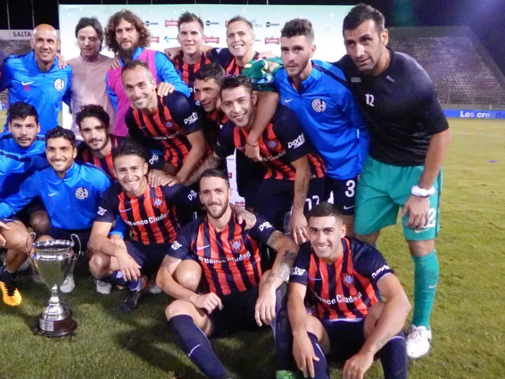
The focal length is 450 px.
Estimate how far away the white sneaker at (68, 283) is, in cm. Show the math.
Opposite edges: (73, 273), (61, 292)
True size across the line of sight ~ 16.0 cm
Size in pixels = sqrt((73 - 61)**2 + (292 - 273)**2) = 22 px
Depth = focal length * true size / size in pixels = 450 * 16.0 / 22 = 327.3 cm
